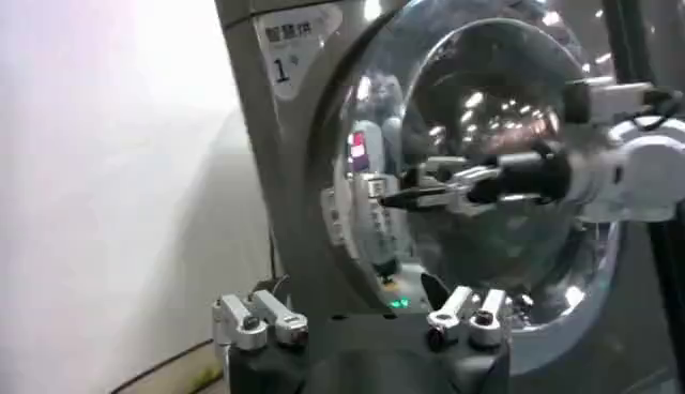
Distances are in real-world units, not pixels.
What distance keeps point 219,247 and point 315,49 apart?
95.5cm

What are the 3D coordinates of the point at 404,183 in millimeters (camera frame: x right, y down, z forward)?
(73, -22, 425)

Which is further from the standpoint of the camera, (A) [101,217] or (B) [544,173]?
(A) [101,217]

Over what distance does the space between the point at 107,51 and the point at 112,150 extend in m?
0.34

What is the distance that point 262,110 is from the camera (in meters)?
0.51

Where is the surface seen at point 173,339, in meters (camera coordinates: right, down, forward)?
(-0.583, 0.475, 1.207)

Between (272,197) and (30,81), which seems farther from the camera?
(30,81)

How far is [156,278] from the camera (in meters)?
1.21

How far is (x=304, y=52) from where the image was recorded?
19.74 inches

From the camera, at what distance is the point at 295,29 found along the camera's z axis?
49.8cm

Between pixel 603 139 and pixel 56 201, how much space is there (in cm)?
142.6

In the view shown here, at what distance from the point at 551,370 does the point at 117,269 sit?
1.25 m

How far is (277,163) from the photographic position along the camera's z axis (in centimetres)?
50.8

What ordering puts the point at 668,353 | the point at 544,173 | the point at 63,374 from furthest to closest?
the point at 63,374 > the point at 668,353 > the point at 544,173

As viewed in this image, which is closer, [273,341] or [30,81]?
[273,341]

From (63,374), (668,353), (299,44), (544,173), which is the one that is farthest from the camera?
(63,374)

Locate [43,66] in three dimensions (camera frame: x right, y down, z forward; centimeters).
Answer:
(-97.5, -43.7, 114.0)

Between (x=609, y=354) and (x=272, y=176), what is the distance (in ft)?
2.18

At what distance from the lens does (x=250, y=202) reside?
51.78 inches

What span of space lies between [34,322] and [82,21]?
3.244 feet

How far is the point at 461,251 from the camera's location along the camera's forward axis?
591 millimetres

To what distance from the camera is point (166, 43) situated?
4.128 ft

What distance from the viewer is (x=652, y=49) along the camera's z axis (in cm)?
66.8
